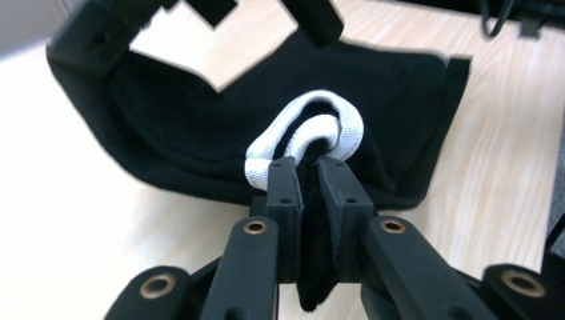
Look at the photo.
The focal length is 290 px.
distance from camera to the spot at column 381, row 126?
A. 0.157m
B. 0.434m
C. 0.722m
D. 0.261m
D
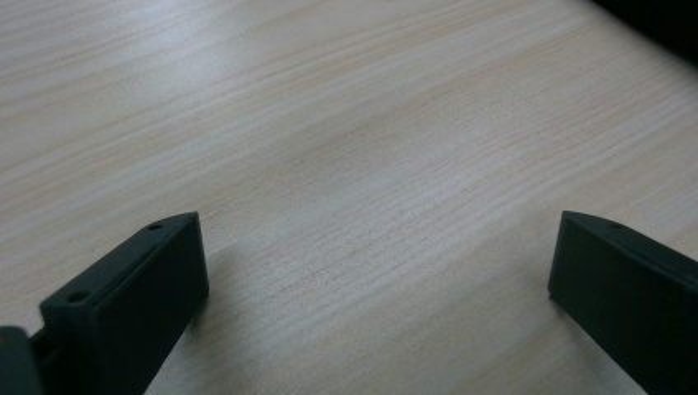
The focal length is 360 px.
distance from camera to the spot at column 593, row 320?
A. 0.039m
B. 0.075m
B
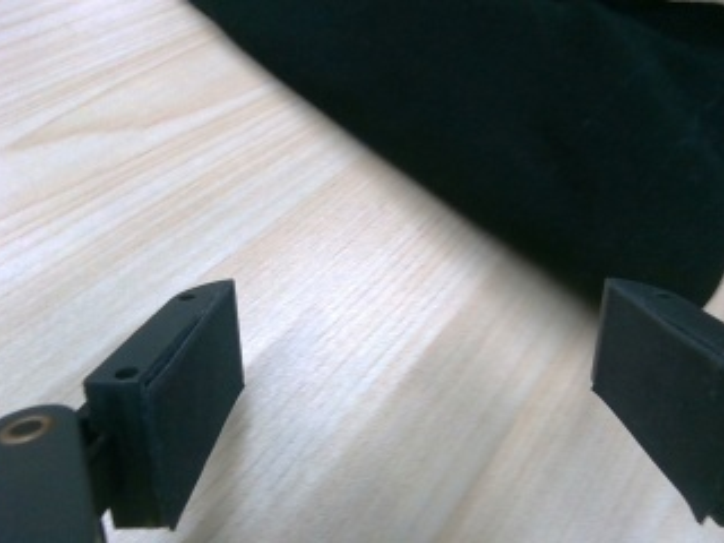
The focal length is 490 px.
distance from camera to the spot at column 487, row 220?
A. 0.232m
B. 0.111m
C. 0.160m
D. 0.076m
C
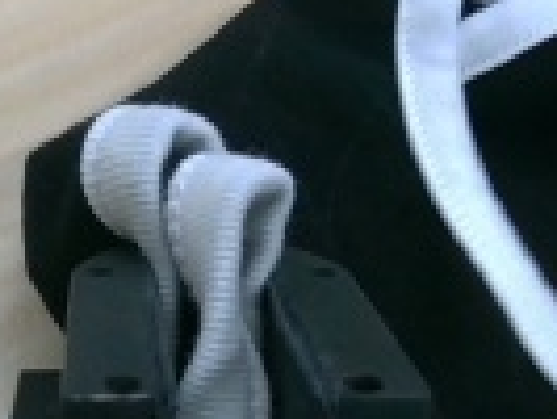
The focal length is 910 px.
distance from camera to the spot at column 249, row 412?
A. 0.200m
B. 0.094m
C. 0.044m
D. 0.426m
B
